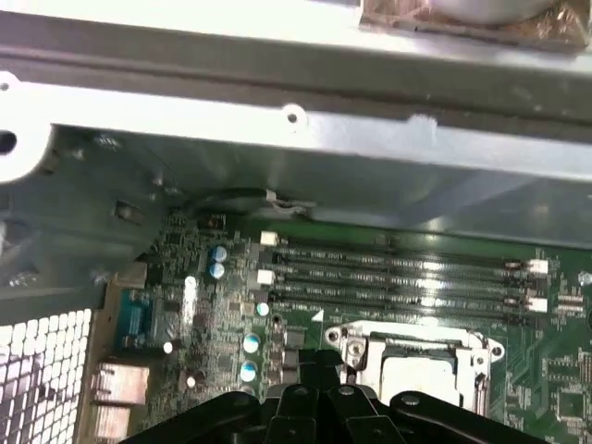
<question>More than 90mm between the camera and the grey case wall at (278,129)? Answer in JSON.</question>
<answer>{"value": false}</answer>
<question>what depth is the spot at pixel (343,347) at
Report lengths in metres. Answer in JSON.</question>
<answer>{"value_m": 0.203}</answer>
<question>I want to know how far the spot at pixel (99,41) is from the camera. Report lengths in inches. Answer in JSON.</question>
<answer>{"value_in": 2.5}</answer>
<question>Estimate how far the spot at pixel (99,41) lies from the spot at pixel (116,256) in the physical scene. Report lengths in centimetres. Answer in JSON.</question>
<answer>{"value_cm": 9.6}</answer>
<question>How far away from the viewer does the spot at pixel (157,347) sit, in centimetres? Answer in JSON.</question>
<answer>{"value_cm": 20.0}</answer>
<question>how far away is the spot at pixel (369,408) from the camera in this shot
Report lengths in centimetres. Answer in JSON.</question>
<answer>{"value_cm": 10.3}</answer>
